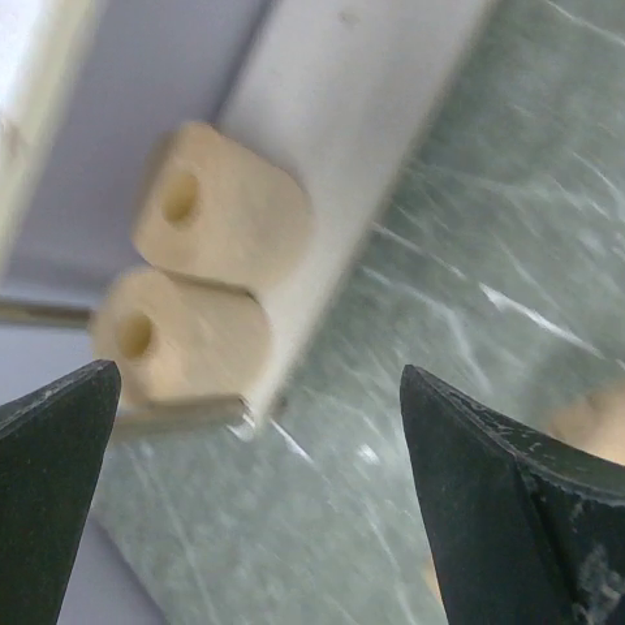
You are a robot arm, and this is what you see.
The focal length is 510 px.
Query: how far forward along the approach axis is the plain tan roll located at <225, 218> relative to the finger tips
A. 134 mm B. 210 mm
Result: B.
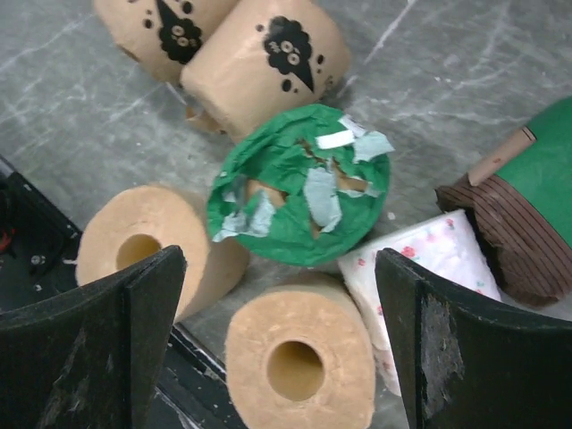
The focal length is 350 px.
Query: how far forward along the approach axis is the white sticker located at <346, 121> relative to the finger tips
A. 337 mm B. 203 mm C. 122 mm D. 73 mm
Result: C.
